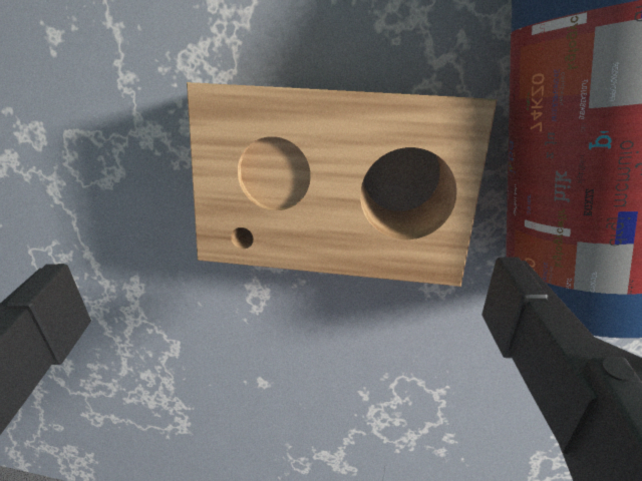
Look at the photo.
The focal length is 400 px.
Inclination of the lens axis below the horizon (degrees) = 69
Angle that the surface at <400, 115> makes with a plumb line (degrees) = 90
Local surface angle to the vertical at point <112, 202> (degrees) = 90
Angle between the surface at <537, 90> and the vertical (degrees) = 26
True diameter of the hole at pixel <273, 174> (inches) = 1
